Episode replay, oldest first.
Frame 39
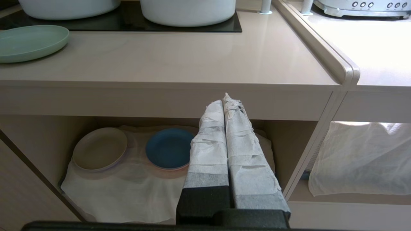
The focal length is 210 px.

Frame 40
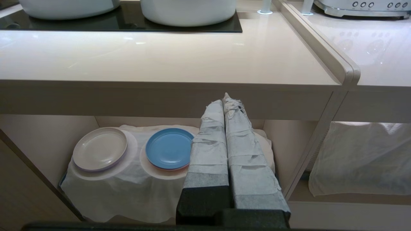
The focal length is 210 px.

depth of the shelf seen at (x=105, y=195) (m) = 0.68
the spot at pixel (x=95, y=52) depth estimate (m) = 0.48
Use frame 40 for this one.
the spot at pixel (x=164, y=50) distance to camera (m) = 0.49
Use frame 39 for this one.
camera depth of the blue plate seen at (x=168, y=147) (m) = 0.77
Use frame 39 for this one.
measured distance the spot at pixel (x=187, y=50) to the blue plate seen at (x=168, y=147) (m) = 0.41
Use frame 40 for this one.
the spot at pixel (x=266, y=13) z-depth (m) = 0.71
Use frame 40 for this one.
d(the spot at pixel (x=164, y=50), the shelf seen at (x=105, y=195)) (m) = 0.52
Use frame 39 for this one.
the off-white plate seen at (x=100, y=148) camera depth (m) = 0.77
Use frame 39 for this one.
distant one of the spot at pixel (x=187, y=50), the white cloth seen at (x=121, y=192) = white cloth seen at (x=121, y=192)
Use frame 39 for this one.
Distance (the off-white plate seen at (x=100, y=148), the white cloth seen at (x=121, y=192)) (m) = 0.20
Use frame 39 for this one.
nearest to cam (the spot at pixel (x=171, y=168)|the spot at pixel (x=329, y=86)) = spot at pixel (x=329, y=86)
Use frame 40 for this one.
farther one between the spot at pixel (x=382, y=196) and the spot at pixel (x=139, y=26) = spot at pixel (x=382, y=196)
